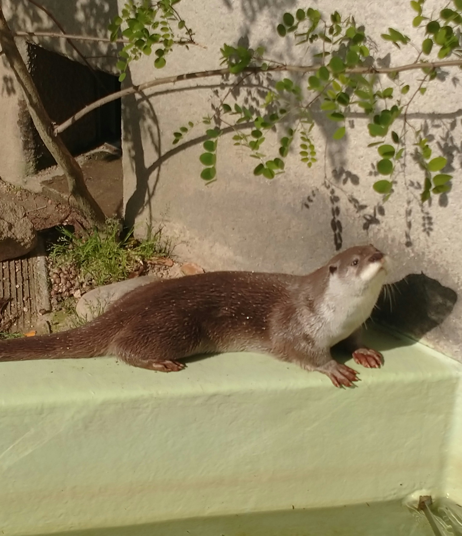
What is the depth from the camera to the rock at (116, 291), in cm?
279.9
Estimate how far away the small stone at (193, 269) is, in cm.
299.4
